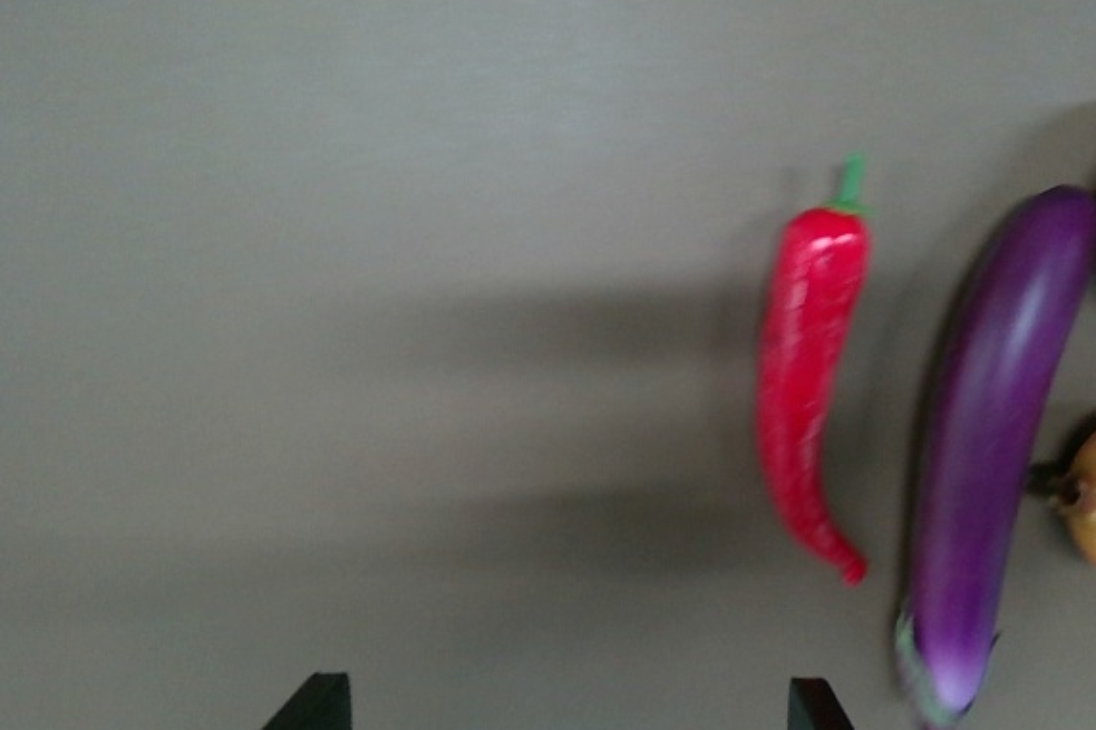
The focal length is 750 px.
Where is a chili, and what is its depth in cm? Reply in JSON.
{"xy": [809, 374], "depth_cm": 28.0}
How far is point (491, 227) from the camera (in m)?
0.281
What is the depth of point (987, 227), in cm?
29.1
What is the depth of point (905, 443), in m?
0.316
